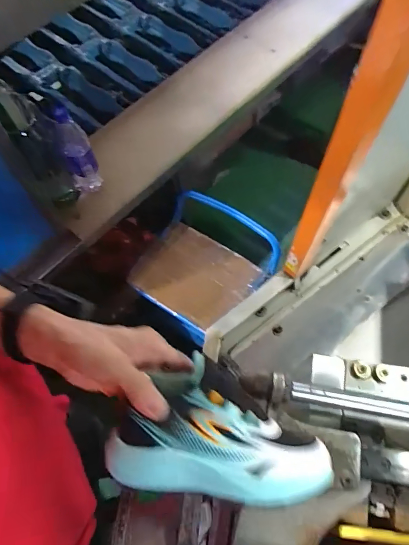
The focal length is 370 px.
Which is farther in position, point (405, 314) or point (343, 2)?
point (343, 2)

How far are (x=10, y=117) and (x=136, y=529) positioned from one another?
76.0cm

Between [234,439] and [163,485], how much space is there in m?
0.071

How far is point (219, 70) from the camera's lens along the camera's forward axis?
1205mm

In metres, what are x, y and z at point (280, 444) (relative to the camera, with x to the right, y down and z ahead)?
(0.068, 0.152, 0.318)

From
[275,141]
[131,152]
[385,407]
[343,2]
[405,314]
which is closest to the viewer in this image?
[385,407]

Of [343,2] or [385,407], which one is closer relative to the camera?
[385,407]

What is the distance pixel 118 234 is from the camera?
57.10 inches

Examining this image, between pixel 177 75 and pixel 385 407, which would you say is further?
pixel 177 75

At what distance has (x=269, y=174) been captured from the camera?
1.920 metres

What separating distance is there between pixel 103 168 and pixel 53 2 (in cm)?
39.0

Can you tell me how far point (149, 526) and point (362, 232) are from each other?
2.483 feet

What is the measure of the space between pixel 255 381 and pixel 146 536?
1.133 ft

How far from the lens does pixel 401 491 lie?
0.439 metres

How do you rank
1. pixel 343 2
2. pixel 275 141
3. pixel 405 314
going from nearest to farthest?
pixel 405 314, pixel 343 2, pixel 275 141

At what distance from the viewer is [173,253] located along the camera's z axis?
1.214 meters

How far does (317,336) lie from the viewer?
0.778 metres

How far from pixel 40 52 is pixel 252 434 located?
1572 millimetres

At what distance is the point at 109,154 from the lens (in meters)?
1.080

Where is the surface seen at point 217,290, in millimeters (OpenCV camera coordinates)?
(42, 57, 1138)

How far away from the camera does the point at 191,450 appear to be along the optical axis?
1.012ft

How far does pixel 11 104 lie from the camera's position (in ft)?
2.374

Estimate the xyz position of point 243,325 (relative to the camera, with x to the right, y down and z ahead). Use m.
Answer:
(0.084, 0.115, 0.786)
